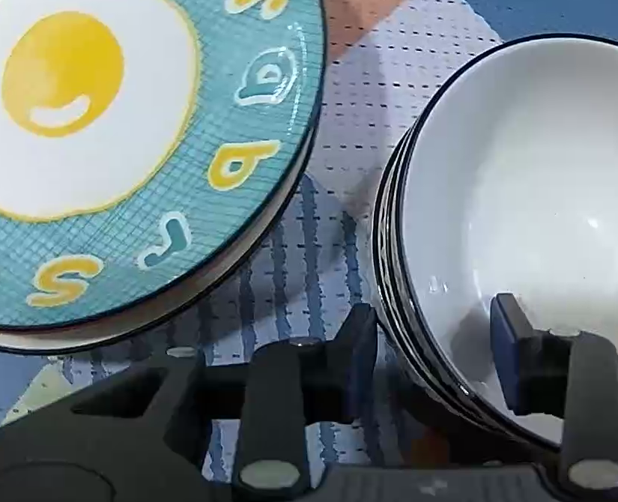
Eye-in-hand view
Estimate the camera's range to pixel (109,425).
About 3.0 in.
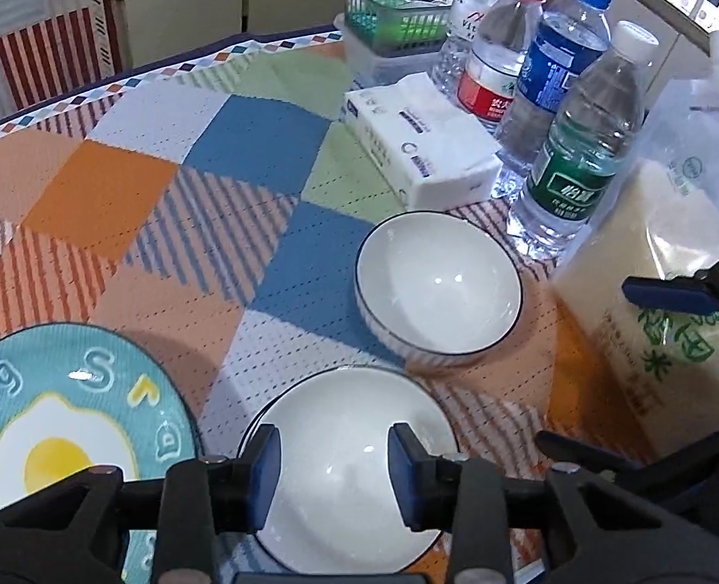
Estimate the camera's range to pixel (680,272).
About 11.1 in.
